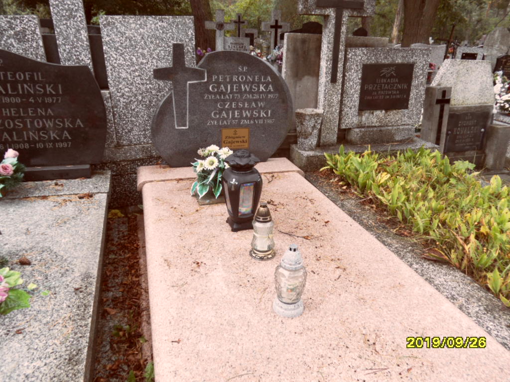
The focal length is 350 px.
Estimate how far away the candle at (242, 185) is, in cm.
155.6
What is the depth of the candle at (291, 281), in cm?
107.3
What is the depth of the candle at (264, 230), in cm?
136.5
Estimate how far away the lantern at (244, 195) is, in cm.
155.6
